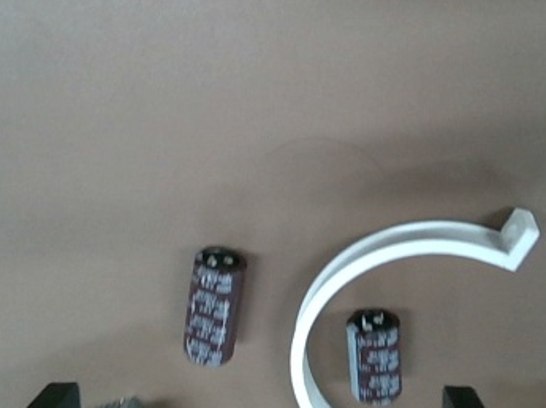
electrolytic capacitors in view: yes
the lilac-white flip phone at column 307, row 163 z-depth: not found
